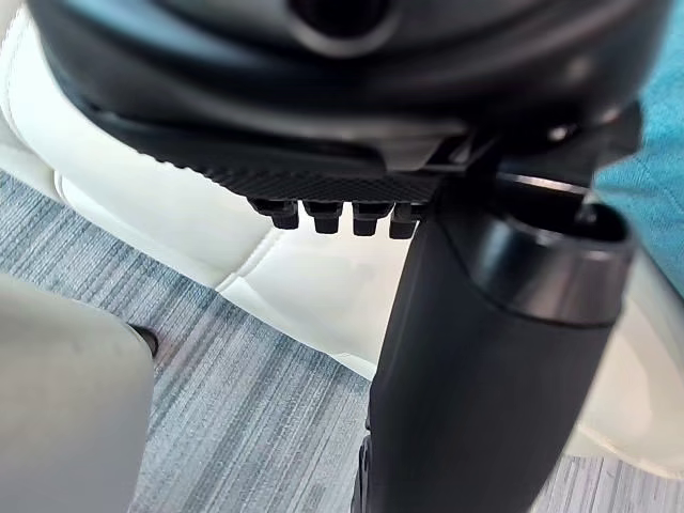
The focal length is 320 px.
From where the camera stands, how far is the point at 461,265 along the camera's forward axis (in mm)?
51

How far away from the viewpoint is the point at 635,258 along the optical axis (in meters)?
0.232

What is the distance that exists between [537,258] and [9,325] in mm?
173

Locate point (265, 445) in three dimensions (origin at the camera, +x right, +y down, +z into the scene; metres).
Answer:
(-0.158, 0.304, 0.561)

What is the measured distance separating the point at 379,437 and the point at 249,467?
23.37 inches

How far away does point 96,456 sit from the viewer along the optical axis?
181 mm

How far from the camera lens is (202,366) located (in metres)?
0.527

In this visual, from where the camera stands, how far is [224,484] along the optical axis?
530 millimetres

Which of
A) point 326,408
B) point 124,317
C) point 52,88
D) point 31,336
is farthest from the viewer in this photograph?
point 326,408

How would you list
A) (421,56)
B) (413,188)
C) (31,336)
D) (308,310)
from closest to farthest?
(421,56)
(413,188)
(31,336)
(308,310)

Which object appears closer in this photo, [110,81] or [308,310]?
[110,81]

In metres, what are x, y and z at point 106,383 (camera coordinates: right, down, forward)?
(-0.125, 0.055, 0.159)

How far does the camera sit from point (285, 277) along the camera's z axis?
0.226 metres

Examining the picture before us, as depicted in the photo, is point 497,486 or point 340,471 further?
point 340,471

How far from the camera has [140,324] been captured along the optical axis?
0.496 metres

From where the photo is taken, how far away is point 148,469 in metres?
0.486

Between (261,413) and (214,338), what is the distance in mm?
157

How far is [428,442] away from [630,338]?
0.242 metres

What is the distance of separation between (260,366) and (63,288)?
31.3 centimetres

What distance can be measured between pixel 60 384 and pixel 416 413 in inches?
5.78

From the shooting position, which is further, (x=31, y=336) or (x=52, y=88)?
(x=52, y=88)

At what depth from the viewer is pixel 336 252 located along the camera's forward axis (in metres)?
0.220

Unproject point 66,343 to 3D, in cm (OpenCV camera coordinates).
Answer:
(-12.2, 3.0, 13.4)
